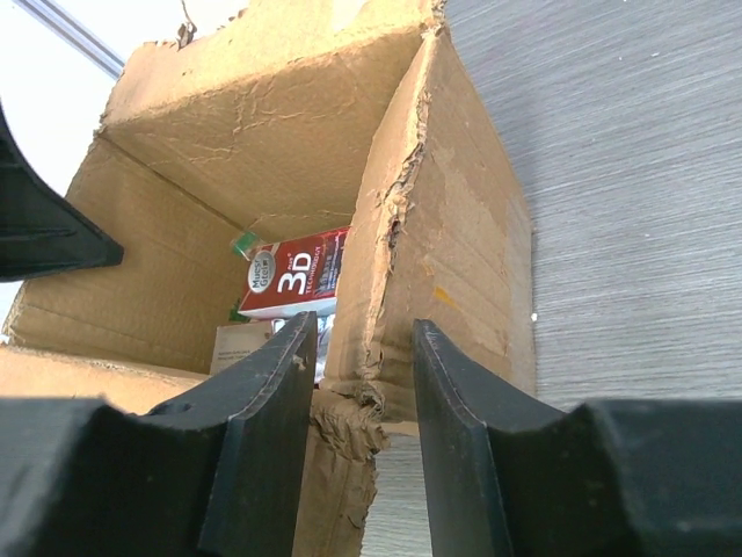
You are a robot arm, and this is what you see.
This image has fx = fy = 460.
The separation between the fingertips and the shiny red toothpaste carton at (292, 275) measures 19.3 cm.
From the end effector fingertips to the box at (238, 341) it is 21.0 cm.
